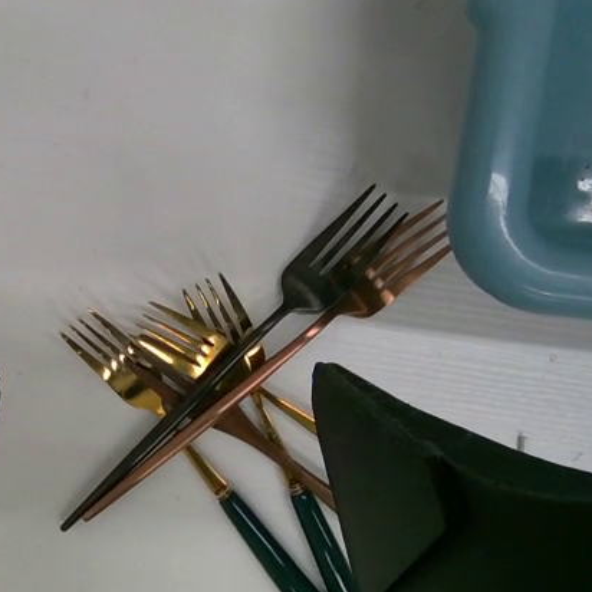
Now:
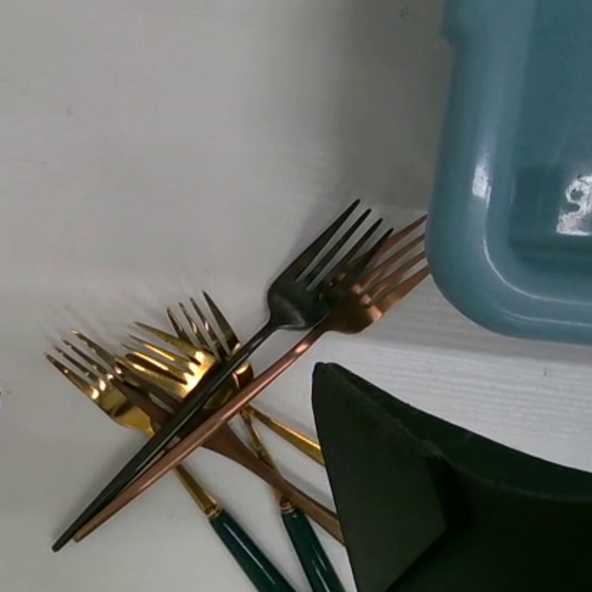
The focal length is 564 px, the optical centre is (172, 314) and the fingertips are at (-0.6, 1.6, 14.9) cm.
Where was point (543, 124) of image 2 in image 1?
[555, 115]
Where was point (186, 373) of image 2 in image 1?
[198, 355]
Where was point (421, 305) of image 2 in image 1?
[431, 291]
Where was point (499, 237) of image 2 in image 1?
[519, 217]
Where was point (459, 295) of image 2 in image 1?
[479, 272]
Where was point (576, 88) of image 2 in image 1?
[588, 80]
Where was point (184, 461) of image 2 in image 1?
[194, 443]
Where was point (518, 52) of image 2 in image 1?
[543, 35]
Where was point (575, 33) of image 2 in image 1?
[588, 27]
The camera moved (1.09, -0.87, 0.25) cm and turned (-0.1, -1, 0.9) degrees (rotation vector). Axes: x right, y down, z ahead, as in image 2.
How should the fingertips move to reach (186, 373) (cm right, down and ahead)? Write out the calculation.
Same point in image 1: (198, 355)
Lens distortion: small
Corrected for the turn = (198, 355) rotated by (0.1, 1, -0.9) degrees = (209, 354)
Shift in x = 209 - 186 = 23 px
Pixels from centre = 209 - 172 = 37 px
Depth = (focal length * move right - pixels from centre * move ahead) / shift = (564 * 1.09 - 37 * 0.25) / 23 = (614.76 - 9.25) / 23 = 605.51 / 23 = 26.3 cm
Right of the camera = (x - centre x) * depth / focal length = (186 - 172) * 26.3 / 564 = 0.7 cm
Down from the camera = (y - centre y) * depth / focal length = (373 - 314) * 26.3 / 564 = 2.8 cm
Offset = (right, down, depth) - fingertips = (0.7, 2.8, 26.3) - (-0.6, 1.6, 14.9) = (1.3, 1.2, 11.4) cm
Would the fingertips close on that exact spot? no
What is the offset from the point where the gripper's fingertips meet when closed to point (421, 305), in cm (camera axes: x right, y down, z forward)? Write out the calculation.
Same point in image 1: (431, 291)
Lens distortion: small
Corrected for the turn = (431, 291) rotated by (0.1, 1, -0.9) degrees = (443, 286)
Shift in x = 443 - 421 = 22 px
Pixels from centre = 443 - 172 = 271 px
Depth = (focal length * move right - pixels from centre * move ahead) / shift = (564 * 1.09 - 271 * 0.25) / 22 = (614.76 - 67.75) / 22 = 547.01 / 22 = 24.9 cm
Right of the camera = (x - centre x) * depth / focal length = (421 - 172) * 24.9 / 564 = 11.0 cm
Down from the camera = (y - centre y) * depth / focal length = (305 - 314) * 24.9 / 564 = -0.4 cm
Offset = (right, down, depth) - fingertips = (11.0, -0.4, 24.9) - (-0.6, 1.6, 14.9) = (11.6, -2.0, 10.0) cm
Would the fingertips close on that exact spot? no
